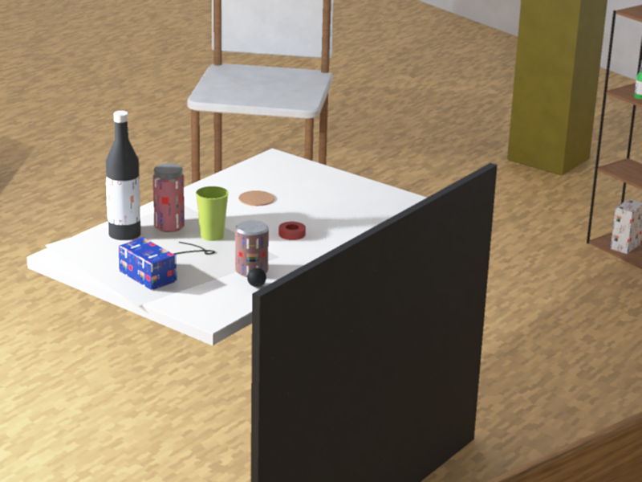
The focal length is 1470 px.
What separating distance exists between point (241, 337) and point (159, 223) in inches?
37.45

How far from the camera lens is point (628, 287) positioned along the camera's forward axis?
4.711 metres

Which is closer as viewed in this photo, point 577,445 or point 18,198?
point 577,445

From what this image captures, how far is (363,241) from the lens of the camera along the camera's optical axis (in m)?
3.157

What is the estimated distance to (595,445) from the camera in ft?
7.692

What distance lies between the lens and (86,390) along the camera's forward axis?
4058mm

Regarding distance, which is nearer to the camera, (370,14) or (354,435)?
(354,435)

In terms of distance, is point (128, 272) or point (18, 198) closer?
point (128, 272)

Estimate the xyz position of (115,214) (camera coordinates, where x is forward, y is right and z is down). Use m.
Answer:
(3.401, -0.473, -0.062)

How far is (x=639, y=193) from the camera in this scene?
5.409m

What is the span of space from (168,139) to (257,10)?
0.882m

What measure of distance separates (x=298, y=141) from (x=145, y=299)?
2.678m

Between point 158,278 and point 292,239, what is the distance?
38.9cm

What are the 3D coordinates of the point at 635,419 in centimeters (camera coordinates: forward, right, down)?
(239.9, 51.3, 29.1)

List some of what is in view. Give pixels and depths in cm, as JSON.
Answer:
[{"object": "bottle", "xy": [123, 184], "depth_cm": 336.6}]

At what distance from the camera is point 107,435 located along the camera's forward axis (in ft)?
12.647

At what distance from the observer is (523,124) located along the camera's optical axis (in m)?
5.564

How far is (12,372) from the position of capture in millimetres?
4133
